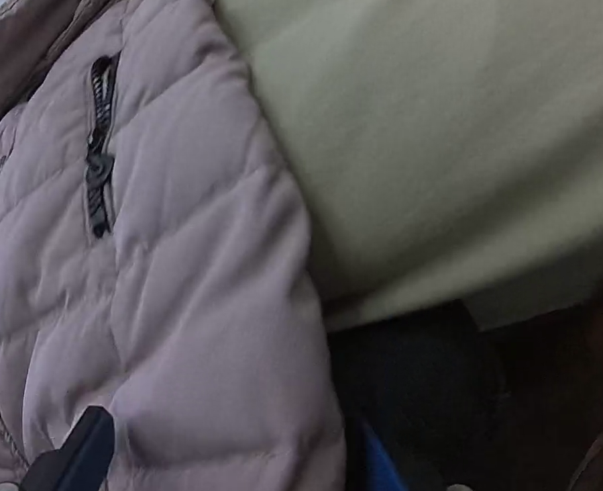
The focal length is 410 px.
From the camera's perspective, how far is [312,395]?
9.3cm

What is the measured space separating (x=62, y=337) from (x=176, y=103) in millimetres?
105

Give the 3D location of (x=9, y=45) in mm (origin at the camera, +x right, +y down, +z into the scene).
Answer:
(-254, -199, 277)

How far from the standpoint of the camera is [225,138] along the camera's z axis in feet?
0.438

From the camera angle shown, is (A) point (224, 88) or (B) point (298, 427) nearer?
(B) point (298, 427)

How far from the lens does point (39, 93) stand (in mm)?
263

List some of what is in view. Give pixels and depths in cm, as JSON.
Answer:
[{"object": "beige bed", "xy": [495, 72], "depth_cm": 10.2}]

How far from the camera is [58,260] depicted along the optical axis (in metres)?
0.158

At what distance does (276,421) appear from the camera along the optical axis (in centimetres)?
9.1

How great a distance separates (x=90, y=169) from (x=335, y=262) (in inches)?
4.76

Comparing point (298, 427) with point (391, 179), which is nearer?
point (298, 427)

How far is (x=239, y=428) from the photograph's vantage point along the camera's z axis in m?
0.093

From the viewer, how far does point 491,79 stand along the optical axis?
0.103 meters

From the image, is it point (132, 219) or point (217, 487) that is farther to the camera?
point (132, 219)

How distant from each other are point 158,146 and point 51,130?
11.5 centimetres

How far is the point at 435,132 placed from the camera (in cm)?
10.9

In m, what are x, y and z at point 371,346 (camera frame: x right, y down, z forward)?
(0.020, 0.028, 0.114)
